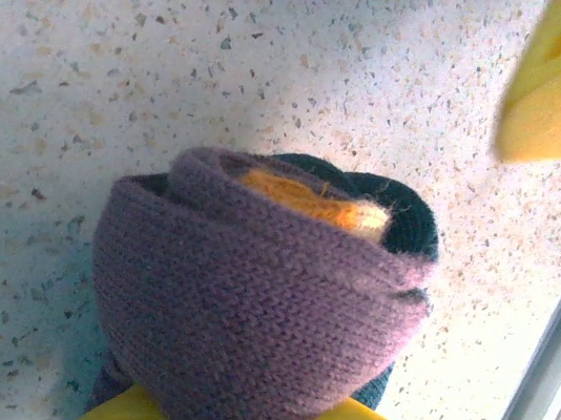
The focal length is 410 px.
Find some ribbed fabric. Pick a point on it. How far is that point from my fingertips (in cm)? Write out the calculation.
Where the fingertips would meet: pixel (233, 401), depth ≈ 9.3 cm
Ribbed fabric: pixel (252, 314), depth ≈ 5.5 cm
Forward = object depth - fingertip depth = 5.5 - 9.3 = -3.8 cm
Right of the fingertips ≈ 0.2 cm
Down from the fingertips ≈ -2.6 cm
Total distance = √(forward² + right² + down²) = √((-3.8)² + 0.2² + (-2.6)²) = 4.6 cm
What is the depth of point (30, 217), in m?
0.104
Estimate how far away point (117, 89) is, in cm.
11.1
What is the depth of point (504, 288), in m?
0.207
